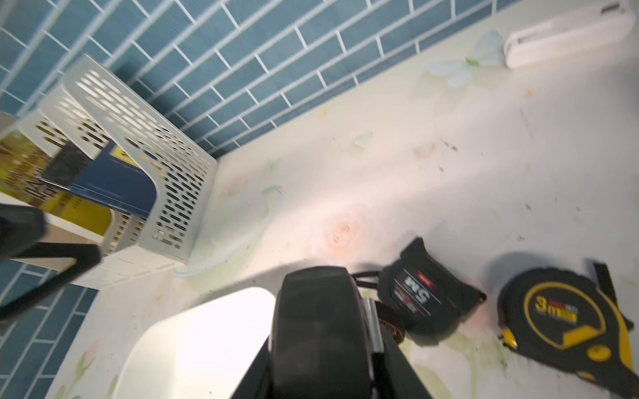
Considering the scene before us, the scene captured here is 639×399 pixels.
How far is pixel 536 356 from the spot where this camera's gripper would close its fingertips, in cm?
15.3

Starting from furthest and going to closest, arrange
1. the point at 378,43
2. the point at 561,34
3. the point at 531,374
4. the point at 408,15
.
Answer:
1. the point at 378,43
2. the point at 408,15
3. the point at 561,34
4. the point at 531,374

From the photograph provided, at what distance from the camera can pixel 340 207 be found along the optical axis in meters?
0.327

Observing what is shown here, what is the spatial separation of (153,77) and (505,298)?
0.647m

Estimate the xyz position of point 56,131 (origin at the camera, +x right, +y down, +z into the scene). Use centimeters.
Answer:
(-50.3, -13.3, 42.3)

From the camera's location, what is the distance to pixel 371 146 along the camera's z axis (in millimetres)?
356

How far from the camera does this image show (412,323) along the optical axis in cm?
17.8

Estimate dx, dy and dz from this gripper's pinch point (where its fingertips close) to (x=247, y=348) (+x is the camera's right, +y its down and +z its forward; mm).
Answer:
(-97, 118, 191)

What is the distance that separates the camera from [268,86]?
48.2 centimetres

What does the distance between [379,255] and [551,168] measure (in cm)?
18.9

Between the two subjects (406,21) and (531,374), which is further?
(406,21)

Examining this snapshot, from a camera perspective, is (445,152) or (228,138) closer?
(445,152)

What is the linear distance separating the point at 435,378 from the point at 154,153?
1.765 ft

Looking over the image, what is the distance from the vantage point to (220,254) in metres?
0.406

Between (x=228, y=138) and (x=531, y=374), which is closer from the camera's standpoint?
(x=531, y=374)

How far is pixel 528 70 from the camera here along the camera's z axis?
29.0cm

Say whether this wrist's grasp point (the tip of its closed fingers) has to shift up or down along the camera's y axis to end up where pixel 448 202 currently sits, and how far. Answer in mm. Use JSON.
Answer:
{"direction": "up", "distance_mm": 55}

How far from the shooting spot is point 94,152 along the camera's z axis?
41.2cm

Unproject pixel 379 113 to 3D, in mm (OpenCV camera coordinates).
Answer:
(97, -149, 385)

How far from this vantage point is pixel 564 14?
1.006 feet

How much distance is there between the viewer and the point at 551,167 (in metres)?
0.225

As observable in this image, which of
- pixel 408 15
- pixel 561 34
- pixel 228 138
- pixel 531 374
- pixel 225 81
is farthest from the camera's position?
pixel 228 138

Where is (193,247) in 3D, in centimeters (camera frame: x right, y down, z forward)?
(-26.3, 7.6, 45.6)

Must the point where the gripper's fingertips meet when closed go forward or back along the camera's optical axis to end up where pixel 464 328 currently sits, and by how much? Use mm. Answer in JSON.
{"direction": "forward", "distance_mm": 101}

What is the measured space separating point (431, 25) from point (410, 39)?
0.123ft

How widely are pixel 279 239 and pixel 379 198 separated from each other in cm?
16.5

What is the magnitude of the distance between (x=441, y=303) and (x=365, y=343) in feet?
0.454
